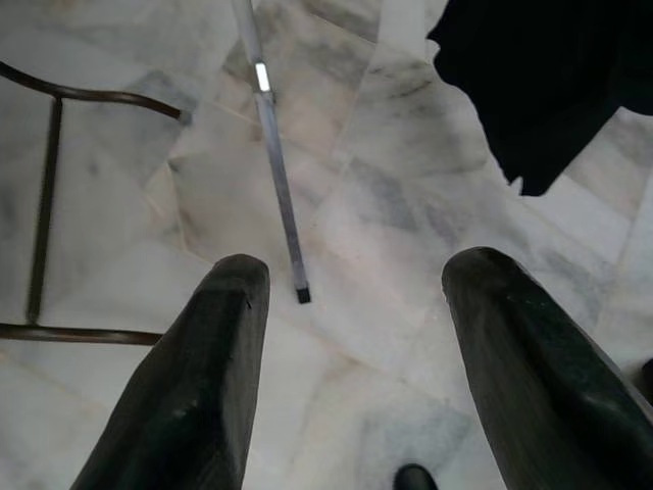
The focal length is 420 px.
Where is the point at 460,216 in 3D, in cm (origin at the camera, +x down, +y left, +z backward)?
(-5.2, -25.0, -79.0)

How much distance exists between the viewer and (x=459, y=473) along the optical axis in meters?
0.629

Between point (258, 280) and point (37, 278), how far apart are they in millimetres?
673

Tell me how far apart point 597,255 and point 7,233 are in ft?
3.668

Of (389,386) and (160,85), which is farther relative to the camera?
(160,85)

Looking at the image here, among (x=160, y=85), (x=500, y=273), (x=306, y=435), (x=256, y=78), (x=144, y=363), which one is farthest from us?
(x=160, y=85)

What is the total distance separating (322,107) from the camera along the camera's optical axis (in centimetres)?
86.6

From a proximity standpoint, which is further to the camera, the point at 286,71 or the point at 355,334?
the point at 286,71

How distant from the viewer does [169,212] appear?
0.782 metres

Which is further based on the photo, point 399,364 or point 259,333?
point 399,364

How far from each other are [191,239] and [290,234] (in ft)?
0.726

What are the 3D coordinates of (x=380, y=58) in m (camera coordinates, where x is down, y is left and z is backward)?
(-0.411, -0.112, -0.918)

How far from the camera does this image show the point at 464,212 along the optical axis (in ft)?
2.605

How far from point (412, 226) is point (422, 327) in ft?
0.620

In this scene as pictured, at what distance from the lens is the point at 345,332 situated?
0.698 metres

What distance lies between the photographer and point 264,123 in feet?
1.726

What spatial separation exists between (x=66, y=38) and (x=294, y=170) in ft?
1.935

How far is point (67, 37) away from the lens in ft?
2.930

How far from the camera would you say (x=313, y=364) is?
2.215 ft

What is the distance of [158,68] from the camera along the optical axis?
87.8 centimetres

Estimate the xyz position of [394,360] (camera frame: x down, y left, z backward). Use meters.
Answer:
(0.193, -0.107, -0.685)

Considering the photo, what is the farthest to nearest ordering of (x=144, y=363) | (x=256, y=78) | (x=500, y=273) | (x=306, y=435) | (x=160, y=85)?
(x=160, y=85)
(x=306, y=435)
(x=256, y=78)
(x=500, y=273)
(x=144, y=363)

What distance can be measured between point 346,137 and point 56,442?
0.719 m
